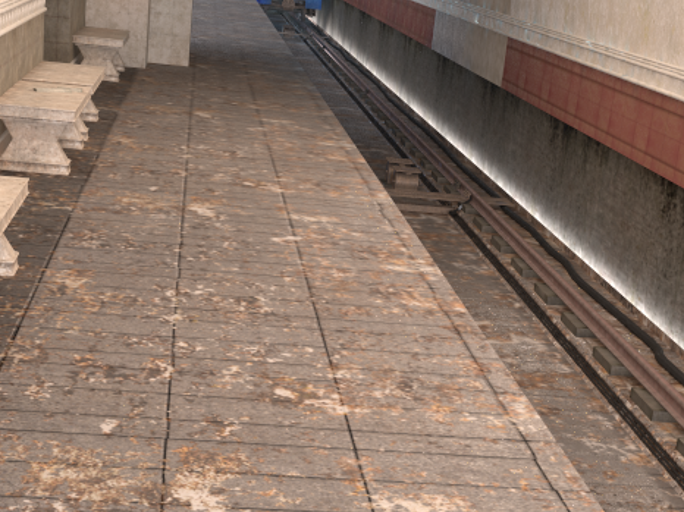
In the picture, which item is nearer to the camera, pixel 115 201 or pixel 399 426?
pixel 399 426

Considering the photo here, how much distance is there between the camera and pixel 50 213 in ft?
29.0

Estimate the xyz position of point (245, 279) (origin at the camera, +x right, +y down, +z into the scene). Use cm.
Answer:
(-56, 14, 769)

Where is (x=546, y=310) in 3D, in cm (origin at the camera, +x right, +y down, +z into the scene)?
(186, 50, 1181)

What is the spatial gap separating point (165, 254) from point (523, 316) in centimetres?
479

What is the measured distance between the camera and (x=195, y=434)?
5215 mm

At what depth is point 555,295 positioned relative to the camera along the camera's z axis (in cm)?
1201

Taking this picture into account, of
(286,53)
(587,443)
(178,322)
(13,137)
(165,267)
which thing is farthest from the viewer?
(286,53)

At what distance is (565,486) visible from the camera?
5077 millimetres

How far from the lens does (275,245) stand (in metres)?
8.61

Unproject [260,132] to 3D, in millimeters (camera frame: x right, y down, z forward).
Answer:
(-826, -1243, 13440)

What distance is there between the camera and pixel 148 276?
752 cm

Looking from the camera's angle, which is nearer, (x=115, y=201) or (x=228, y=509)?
(x=228, y=509)

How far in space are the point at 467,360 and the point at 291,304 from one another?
117 cm

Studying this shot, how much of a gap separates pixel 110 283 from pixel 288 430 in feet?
7.43

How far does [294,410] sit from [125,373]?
2.67ft

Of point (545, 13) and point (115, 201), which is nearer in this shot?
point (115, 201)

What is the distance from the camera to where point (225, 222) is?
9.14 m

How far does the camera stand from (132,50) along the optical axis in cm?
1798

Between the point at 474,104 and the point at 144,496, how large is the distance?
15823 mm

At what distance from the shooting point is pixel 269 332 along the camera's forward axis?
6.70 metres

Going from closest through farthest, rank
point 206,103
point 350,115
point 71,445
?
point 71,445, point 206,103, point 350,115

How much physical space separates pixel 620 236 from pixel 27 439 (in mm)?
8712
